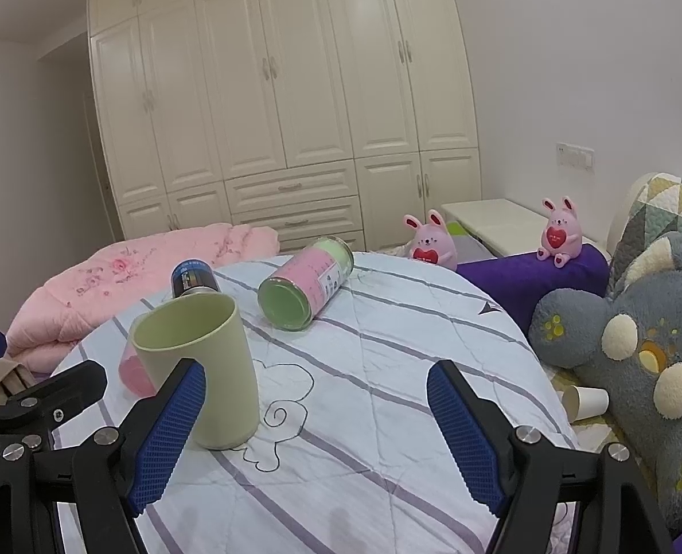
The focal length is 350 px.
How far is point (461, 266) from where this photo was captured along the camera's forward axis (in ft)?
2.625

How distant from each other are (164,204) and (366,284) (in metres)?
2.019

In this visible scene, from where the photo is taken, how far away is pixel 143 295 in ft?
3.104

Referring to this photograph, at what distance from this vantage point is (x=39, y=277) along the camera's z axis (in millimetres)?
2111

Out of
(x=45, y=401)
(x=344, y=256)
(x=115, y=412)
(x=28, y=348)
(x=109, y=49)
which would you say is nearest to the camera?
(x=45, y=401)

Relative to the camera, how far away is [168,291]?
533 millimetres

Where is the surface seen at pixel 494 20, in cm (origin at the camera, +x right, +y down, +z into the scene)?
(81.9, -130.6, 134.0)

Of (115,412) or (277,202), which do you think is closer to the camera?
(115,412)

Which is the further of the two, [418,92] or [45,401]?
[418,92]

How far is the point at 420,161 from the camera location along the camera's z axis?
2.054m

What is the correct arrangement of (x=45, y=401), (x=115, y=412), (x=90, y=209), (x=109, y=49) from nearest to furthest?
1. (x=45, y=401)
2. (x=115, y=412)
3. (x=109, y=49)
4. (x=90, y=209)

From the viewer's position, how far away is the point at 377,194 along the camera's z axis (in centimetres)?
211.8

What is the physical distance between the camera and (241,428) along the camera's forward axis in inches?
9.10

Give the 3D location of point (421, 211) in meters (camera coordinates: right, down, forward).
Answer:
(0.514, -0.408, 2.172)

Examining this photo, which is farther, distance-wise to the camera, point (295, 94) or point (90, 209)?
point (90, 209)

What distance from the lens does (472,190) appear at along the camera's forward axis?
6.993ft

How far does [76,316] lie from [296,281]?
89.2 cm

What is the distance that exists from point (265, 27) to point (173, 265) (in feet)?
5.028

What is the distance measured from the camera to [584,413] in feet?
1.708

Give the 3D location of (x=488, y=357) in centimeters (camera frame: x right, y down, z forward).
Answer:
(13.4, 7.2, 29.5)

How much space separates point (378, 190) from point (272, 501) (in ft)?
6.733

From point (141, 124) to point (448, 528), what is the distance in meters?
2.407

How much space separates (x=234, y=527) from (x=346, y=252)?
353 millimetres
